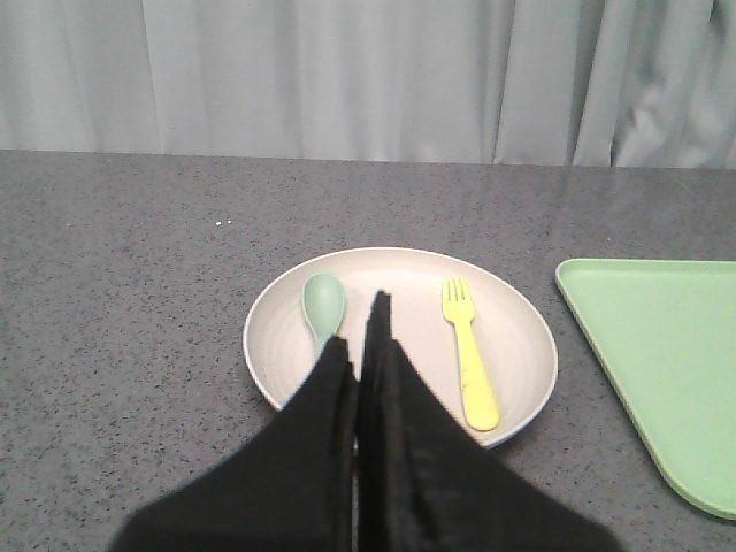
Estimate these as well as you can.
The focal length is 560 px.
Q: Which one is closer up, the spot at pixel (x=37, y=465) or the spot at pixel (x=452, y=352)? Tell me briefly.
A: The closer one is the spot at pixel (x=37, y=465).
Q: Camera distance of the spot at pixel (x=660, y=55) (cm)? Tell me briefly.
A: It's about 70.5 centimetres away.
Q: distance from the spot at pixel (x=452, y=352) to the spot at pixel (x=408, y=338) (cm)? Tell me briefly.
A: Best guess: 3.6 centimetres.
Q: Please tell me the depth of the spot at pixel (x=554, y=260) as seen from the camera. [cm] Tell me briefly.
A: Around 55.7 centimetres.
